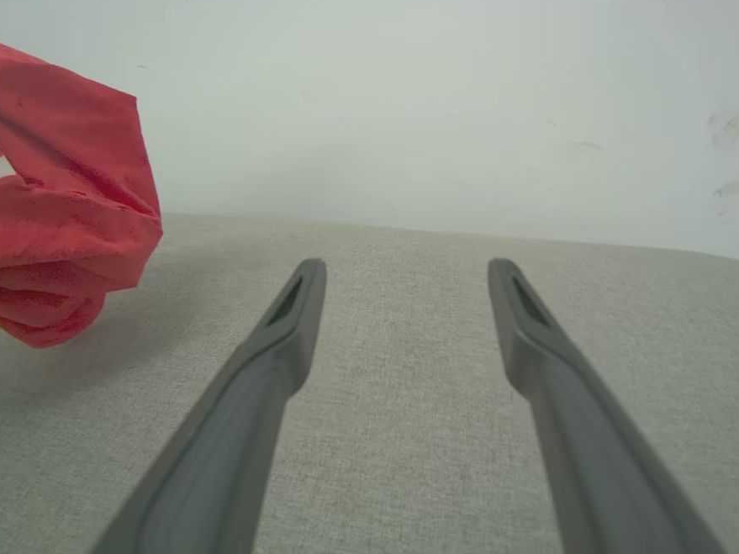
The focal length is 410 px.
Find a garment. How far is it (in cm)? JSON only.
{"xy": [14, 199], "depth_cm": 20.3}
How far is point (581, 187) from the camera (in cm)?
58.0
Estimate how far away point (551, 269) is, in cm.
40.1
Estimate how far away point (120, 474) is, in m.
0.222
